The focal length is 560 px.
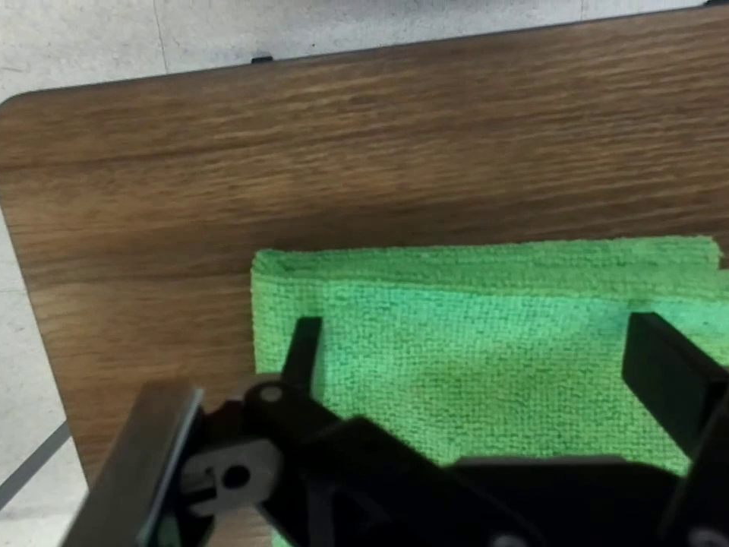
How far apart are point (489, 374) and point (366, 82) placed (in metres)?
0.09

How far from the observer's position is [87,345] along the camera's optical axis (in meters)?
0.18

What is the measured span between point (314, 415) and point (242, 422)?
16mm

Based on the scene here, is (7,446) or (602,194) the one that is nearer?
(602,194)

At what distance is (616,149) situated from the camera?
0.17 meters

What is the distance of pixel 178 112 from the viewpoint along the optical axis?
0.539 ft

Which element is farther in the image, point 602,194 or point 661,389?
point 602,194

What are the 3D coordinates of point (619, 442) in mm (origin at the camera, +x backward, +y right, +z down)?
(-173, 80, 53)

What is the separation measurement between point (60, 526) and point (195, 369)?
107.4cm

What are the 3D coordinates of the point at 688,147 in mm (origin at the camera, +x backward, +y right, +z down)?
(-164, 97, -38)

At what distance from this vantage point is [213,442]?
4.33 inches

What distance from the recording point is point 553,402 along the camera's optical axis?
0.559 feet

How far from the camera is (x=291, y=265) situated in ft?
0.54

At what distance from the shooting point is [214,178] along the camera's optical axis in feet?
0.55

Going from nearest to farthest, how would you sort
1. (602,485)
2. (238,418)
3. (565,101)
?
(602,485) < (238,418) < (565,101)

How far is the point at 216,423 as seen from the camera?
113 millimetres

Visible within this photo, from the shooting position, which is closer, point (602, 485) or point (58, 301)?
point (602, 485)

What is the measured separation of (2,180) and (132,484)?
0.406 ft

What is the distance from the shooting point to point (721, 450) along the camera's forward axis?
0.286 ft

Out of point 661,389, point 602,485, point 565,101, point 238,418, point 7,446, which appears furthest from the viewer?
point 7,446

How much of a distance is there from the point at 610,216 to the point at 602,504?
108 mm

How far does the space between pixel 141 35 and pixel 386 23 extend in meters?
0.34

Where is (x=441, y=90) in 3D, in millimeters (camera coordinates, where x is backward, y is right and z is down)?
(-161, 22, -53)
